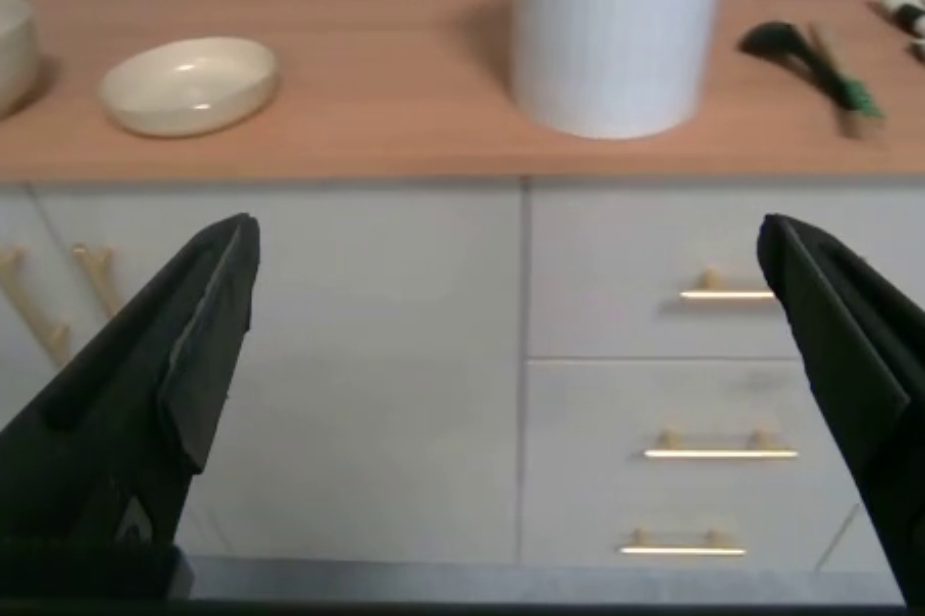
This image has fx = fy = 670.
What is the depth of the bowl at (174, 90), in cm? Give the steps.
True size ≈ 13.2 cm
Opposite edges: (104, 104), (277, 70)
Size in the image = √((277 − 104)² + (104 − 70)²) = 176 px
Distance from the camera = focal length × true size / size in the image = 670 × 13.2 / 176 = 50.2 cm
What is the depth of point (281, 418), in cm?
73.7
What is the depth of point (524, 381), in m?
0.666
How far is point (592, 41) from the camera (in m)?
0.431
